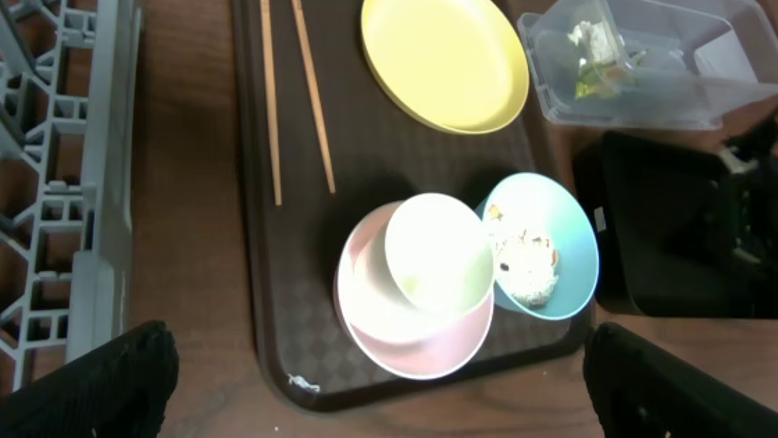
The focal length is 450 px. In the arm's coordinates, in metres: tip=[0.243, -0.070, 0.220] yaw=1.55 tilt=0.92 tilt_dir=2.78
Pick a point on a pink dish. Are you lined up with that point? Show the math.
Pink dish: pixel (427, 359)
Spot straight below the gripper: (230, 363)
Error right in the image ≈ 0.123 m
Error up in the image ≈ 0.005 m
Image right, in the arm's axes = (cos(yaw), sin(yaw)) = (cos(1.55), sin(1.55)) = (0.021, 1.000)
Image up, in the arm's axes = (-sin(yaw), cos(yaw)) = (-1.000, 0.021)
Move = error right · image right + error up · image up = 0.123 · (0.021, 1.000) + 0.005 · (-1.000, 0.021) = (-0.002, 0.123) m
Target = tip + move = (0.243, -0.070) + (-0.002, 0.123) = (0.241, 0.053) m
Length of the move = √((-0.002)² + 0.123²) = 0.123 m
Lined up (within 0.02 m)? 0.123 ≥ 0.02, so no
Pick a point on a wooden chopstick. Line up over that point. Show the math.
Wooden chopstick: pixel (295, 4)
Spot straight below the gripper: (230, 363)
Error right in the image ≈ 0.015 m
Error up in the image ≈ 0.292 m
Image right, in the arm's axes = (cos(yaw), sin(yaw)) = (cos(1.55), sin(1.55)) = (0.021, 1.000)
Image up, in the arm's axes = (-sin(yaw), cos(yaw)) = (-1.000, 0.021)
Move = error right · image right + error up · image up = 0.015 · (0.021, 1.000) + 0.292 · (-1.000, 0.021) = (-0.292, 0.021) m
Target = tip + move = (0.243, -0.070) + (-0.292, 0.021) = (-0.049, -0.049) m
Length of the move = √((-0.292)² + 0.021²) = 0.293 m
Lined up already (within 0.02 m)? 0.293 ≥ 0.02, so no
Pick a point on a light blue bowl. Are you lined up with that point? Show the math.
Light blue bowl: pixel (530, 196)
Spot straight below the gripper: (230, 363)
Error right in the image ≈ 0.239 m
Error up in the image ≈ 0.145 m
Image right, in the arm's axes = (cos(yaw), sin(yaw)) = (cos(1.55), sin(1.55)) = (0.021, 1.000)
Image up, in the arm's axes = (-sin(yaw), cos(yaw)) = (-1.000, 0.021)
Move = error right · image right + error up · image up = 0.239 · (0.021, 1.000) + 0.145 · (-1.000, 0.021) = (-0.140, 0.242) m
Target = tip + move = (0.243, -0.070) + (-0.140, 0.242) = (0.103, 0.172) m
Length of the move = √((-0.140)² + 0.242²) = 0.280 m
Lined up (within 0.02 m)? 0.280 ≥ 0.02, so no
